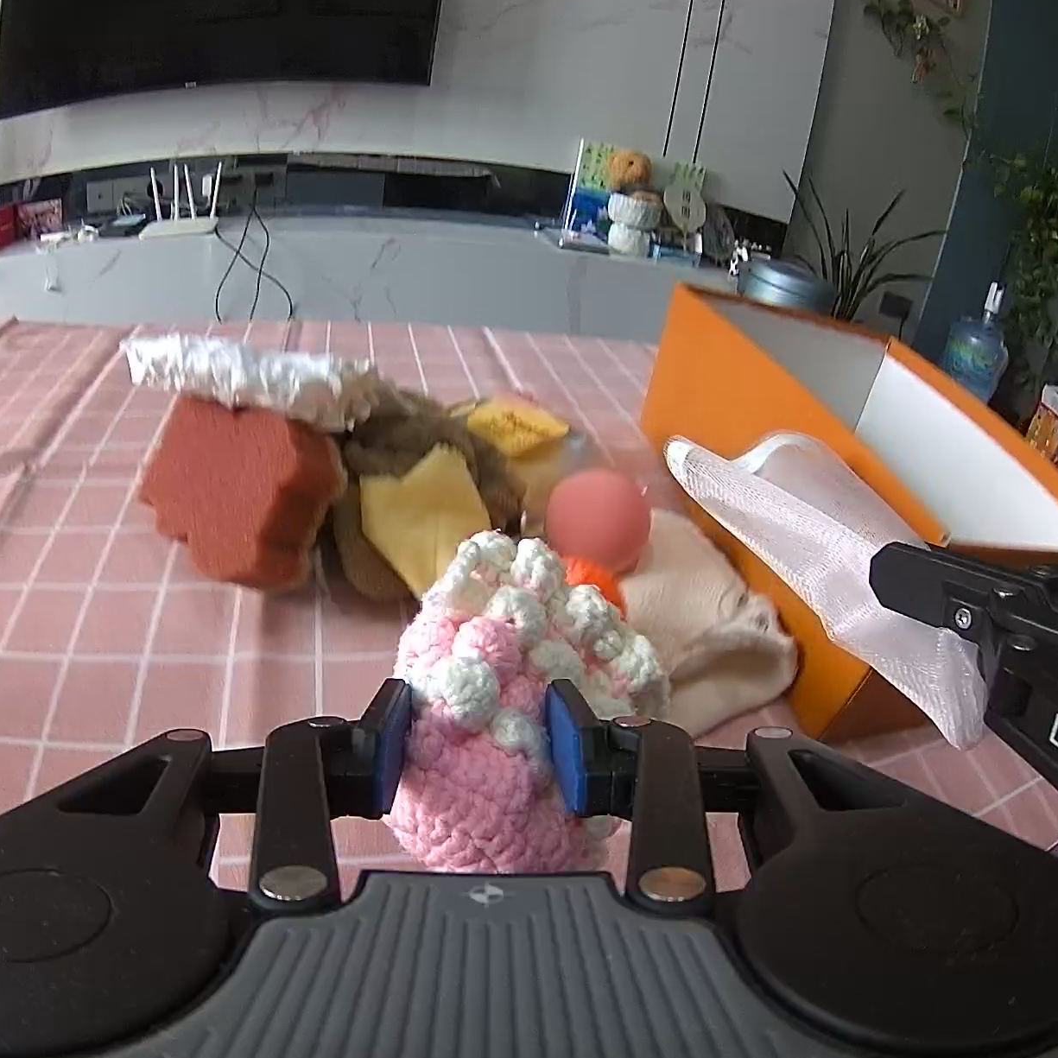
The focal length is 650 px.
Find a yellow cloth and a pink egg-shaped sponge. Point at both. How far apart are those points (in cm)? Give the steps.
Yellow cloth: at (417, 516), depth ≈ 27.3 cm
Pink egg-shaped sponge: at (599, 513), depth ≈ 28.9 cm
Difference in the image plane ≈ 8.1 cm
Depth difference = 28.9 − 27.3 = 1.6 cm
Distance = √(difference in the image plane² + depth difference²) = √(8.1² + 1.6²) = 8.3 cm
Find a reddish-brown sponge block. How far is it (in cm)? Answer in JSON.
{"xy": [244, 485], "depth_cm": 24.6}
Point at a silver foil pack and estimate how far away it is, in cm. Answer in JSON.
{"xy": [331, 392], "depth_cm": 25.3}
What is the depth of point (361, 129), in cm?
139.4
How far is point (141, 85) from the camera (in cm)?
112.2
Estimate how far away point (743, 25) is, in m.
1.276
